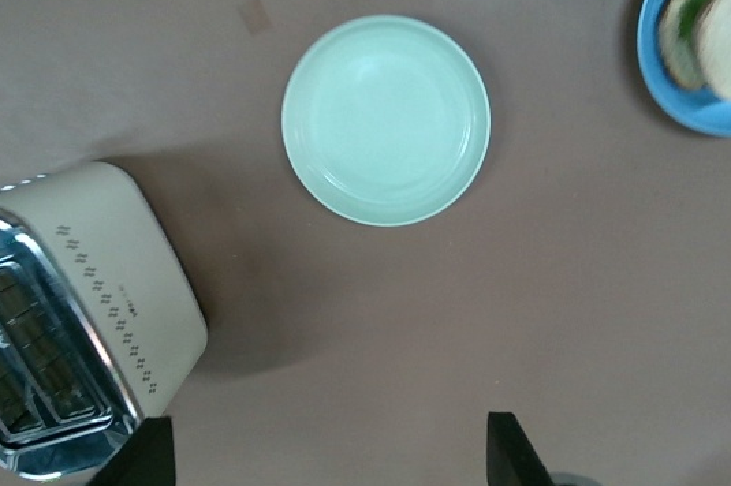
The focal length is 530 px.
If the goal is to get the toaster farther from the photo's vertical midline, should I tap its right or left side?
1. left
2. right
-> 2
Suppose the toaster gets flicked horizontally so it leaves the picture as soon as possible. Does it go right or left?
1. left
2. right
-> 1
